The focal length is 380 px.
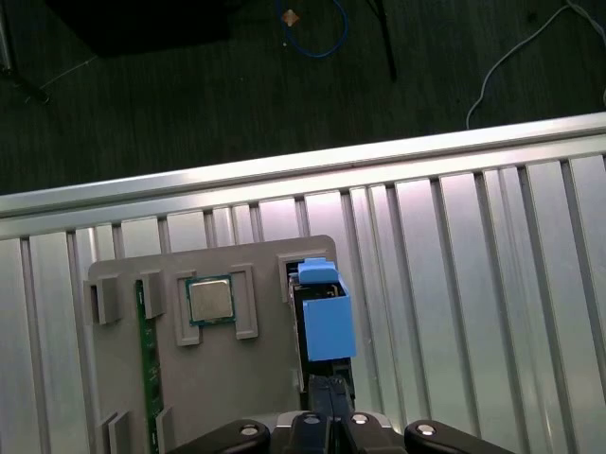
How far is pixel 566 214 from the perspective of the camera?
0.326m

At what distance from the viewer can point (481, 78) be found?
117.7 centimetres

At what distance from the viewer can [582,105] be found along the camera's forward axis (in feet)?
3.868

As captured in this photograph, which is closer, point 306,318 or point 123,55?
point 306,318

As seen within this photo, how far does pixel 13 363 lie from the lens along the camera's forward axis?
30.8 centimetres

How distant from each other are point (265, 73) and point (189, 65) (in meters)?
0.236

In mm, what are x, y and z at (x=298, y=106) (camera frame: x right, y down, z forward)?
(-14, -385, 1152)

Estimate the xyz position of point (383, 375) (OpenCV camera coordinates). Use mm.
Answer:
(67, 122, 314)

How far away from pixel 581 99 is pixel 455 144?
1.190 m

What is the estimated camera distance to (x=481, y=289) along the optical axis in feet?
1.051

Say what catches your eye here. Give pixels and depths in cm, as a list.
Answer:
- green memory stick [145,379]: 28.1 cm
- disk [327,323]: 16.0 cm
- processor chip [210,301]: 29.5 cm

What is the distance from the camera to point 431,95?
3.828 feet

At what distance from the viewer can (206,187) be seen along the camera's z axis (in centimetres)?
32.8

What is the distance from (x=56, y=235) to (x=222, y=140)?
0.869 meters

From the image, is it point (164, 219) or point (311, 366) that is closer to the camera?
point (311, 366)

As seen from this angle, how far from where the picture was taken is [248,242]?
0.318m

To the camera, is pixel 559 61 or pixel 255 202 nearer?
pixel 255 202

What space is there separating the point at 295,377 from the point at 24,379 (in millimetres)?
226
